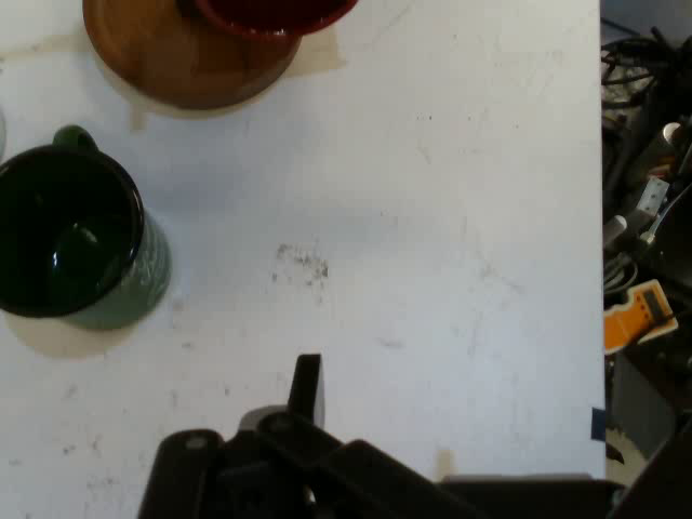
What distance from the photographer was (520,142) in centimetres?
42.5

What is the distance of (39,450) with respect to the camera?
382 millimetres

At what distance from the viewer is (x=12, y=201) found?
354 mm

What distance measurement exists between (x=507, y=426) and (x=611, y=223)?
0.430 meters

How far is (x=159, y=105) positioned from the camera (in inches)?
17.22

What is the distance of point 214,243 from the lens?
1.354ft

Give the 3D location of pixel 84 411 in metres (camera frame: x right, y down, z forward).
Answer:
(-0.153, 0.090, 0.387)

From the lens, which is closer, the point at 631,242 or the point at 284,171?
the point at 284,171

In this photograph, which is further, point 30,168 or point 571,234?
point 571,234

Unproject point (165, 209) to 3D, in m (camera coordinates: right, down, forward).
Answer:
(-0.116, -0.032, 0.420)

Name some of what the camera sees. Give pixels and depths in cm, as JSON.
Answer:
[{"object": "tree", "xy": [185, 55], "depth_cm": 43.2}, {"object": "green mug", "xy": [76, 243], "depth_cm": 41.1}]

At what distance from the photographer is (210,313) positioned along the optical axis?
15.80 inches

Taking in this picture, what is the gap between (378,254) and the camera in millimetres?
408

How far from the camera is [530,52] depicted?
0.439 m

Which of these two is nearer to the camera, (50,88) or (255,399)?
(255,399)

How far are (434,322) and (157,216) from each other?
187mm

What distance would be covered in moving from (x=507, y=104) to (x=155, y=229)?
238 mm

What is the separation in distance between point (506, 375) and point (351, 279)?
108 millimetres
